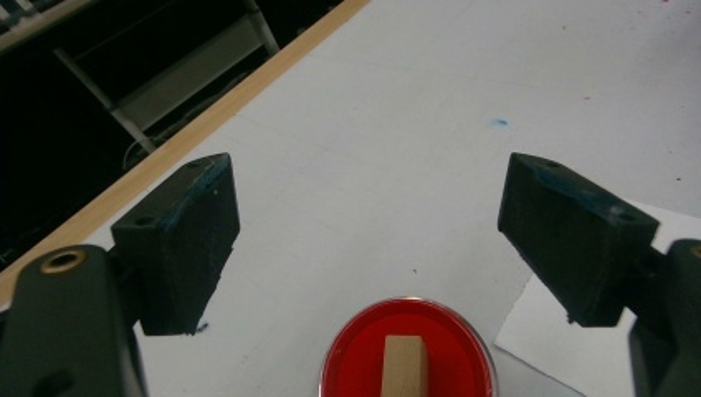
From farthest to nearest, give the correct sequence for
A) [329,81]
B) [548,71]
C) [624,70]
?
[329,81], [548,71], [624,70]

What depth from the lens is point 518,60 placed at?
0.980 feet

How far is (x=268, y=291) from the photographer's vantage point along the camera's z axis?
0.228 m

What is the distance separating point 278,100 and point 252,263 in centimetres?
20.6

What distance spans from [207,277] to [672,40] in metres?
0.345

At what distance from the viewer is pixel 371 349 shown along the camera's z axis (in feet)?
0.563

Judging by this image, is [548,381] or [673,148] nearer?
[548,381]

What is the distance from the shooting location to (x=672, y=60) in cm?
24.5

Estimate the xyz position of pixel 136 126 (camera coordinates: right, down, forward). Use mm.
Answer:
(-891, -299, 1491)

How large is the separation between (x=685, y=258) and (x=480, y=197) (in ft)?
0.524

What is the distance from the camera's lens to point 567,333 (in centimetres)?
16.0

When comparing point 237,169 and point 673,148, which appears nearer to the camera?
point 673,148

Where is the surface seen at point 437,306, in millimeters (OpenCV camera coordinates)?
(43, 52, 172)

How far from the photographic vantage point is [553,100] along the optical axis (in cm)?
25.6

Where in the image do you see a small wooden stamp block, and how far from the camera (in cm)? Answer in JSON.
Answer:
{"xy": [402, 366], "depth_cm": 13.9}

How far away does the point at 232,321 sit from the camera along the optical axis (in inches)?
8.72

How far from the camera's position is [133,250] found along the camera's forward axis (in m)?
0.068
